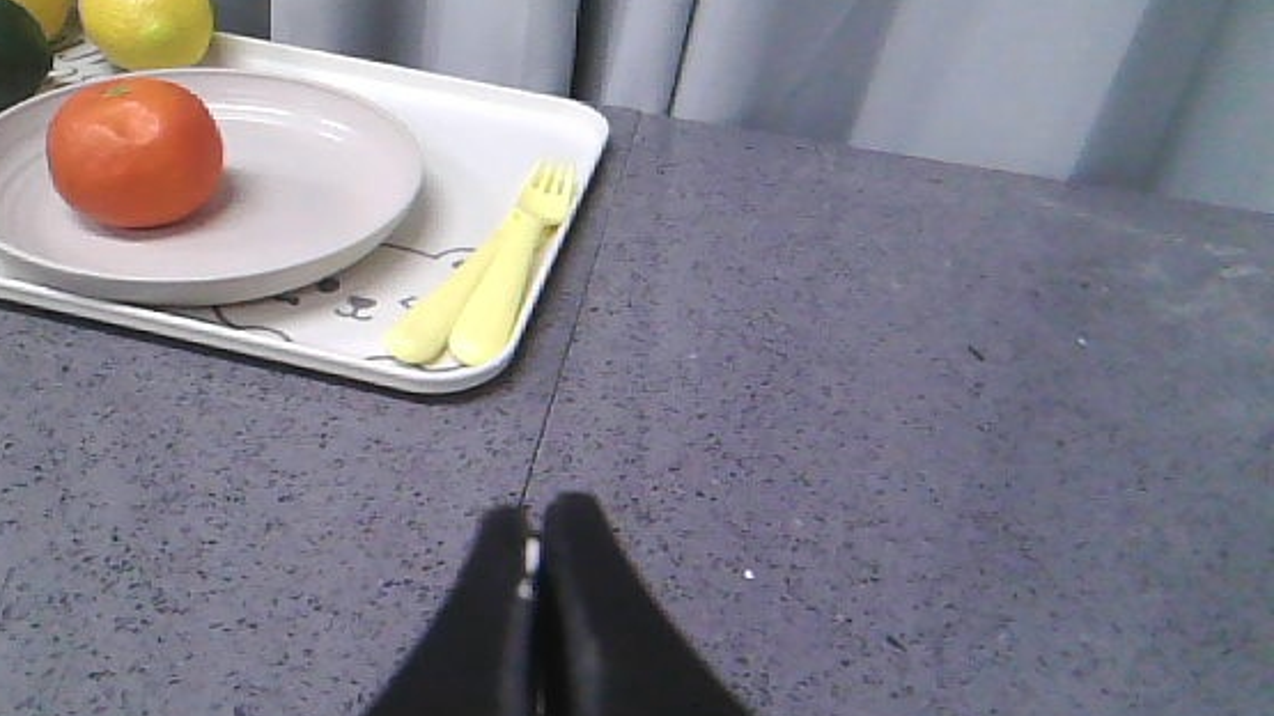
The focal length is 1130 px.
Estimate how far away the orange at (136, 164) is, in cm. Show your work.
Actual size ~ 6.3 cm
Endpoints: (125, 78), (144, 226)
Apparent size = sqrt((144 - 125)**2 + (226 - 78)**2) = 149 px
Distance = focal length * actual size / apparent size = 1130 * 6.3 / 149 = 47.8 cm
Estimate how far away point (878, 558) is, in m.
0.377
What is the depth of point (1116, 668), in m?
0.348
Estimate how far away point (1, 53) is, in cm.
54.2
